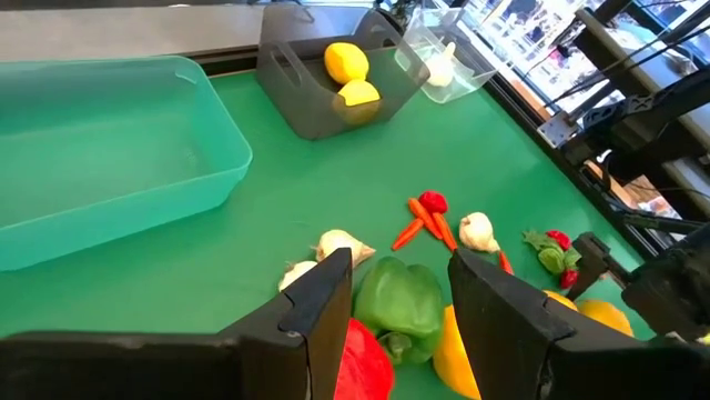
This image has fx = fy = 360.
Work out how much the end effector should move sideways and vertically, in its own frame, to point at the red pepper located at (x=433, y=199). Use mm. 79 millimetres to the right; 88 millimetres down
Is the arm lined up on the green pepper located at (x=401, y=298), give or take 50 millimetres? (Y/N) N
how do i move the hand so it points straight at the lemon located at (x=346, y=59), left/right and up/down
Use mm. 27 millimetres to the left; 73 millimetres up
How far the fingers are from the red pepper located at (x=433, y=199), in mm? roughly 336 millimetres
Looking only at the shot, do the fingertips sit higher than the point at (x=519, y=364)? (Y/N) Y
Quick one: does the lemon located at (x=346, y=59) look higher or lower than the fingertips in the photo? higher
